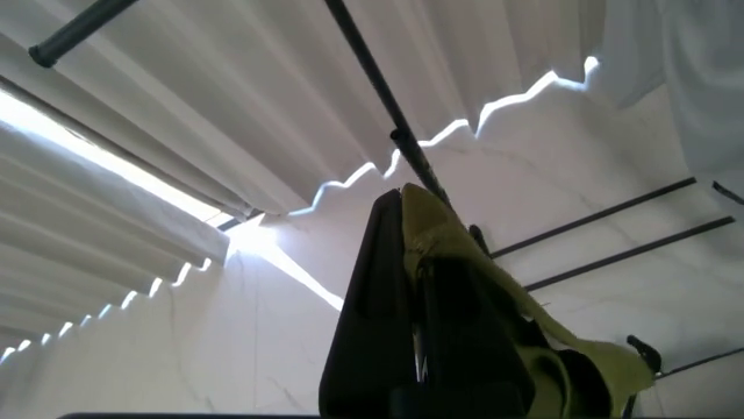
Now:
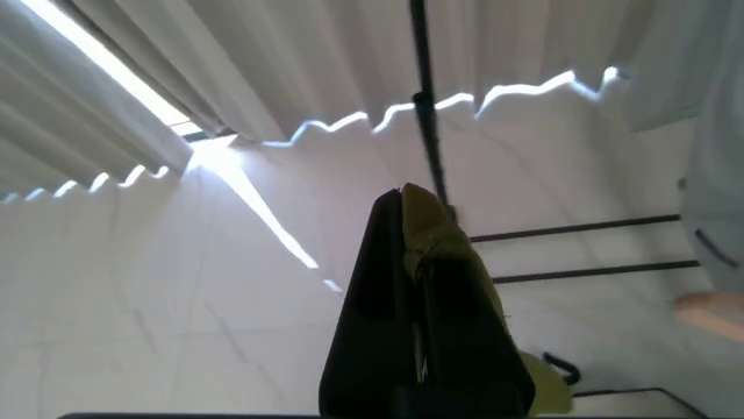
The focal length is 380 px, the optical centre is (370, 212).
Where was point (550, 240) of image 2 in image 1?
[579, 233]
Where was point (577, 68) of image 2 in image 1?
[556, 65]
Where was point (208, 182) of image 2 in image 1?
[248, 262]
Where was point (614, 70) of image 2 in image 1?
[593, 59]
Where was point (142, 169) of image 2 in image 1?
[189, 266]
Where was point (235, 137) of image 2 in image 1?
[263, 216]
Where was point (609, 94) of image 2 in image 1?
[595, 82]
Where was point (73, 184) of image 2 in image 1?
[134, 294]
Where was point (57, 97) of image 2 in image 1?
[108, 220]
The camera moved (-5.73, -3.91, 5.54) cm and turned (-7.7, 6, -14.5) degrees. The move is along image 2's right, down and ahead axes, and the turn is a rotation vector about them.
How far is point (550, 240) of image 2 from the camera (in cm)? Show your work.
In image 1: (579, 233)
Lens distortion: small
With the camera's turn undone = (579, 233) rotated by (7.7, -6, 14.5) degrees = (524, 227)
Disparity in x = 524 - 550 = -26 px
Pixels from centre = 524 - 370 = 154 px
Depth = (focal length × move right - pixels from centre × move ahead) / disparity = (380 × (-5.73) - 154 × 5.54) / (-26) = (-2177.4 - 853.16) / (-26) = -3030.56 / (-26) = 116.6 cm
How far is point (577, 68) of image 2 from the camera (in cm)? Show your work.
In image 1: (556, 65)
Lens distortion: small
With the camera's turn undone = (556, 65) rotated by (7.7, -6, 14.5) degrees = (554, 60)
Disparity in x = 554 - 577 = -23 px
Pixels from centre = 554 - 370 = 184 px
Depth = (focal length × move right - pixels from centre × move ahead) / disparity = (380 × (-5.73) - 184 × 5.54) / (-23) = (-2177.4 - 1019.36) / (-23) = -3196.76 / (-23) = 139.0 cm
